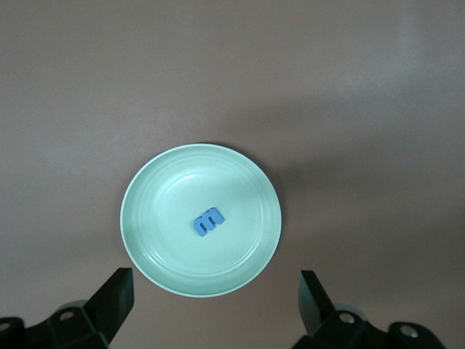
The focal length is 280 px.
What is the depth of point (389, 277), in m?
0.405
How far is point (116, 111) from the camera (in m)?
0.346
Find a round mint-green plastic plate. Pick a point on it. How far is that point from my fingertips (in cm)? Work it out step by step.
Where the fingertips would meet: at (217, 284), depth ≈ 16.4 cm
Round mint-green plastic plate: at (191, 179), depth ≈ 35.9 cm
Ahead = object depth − fingertip depth = 35.9 − 16.4 = 19.5 cm
Right of the fingertips ≈ -4.5 cm
Down from the fingertips ≈ -5.9 cm
Straight-line distance = √(ahead² + right² + down²) = √(19.5² + (-4.5)² + (-5.9)²) = 20.9 cm
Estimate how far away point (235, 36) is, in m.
0.338
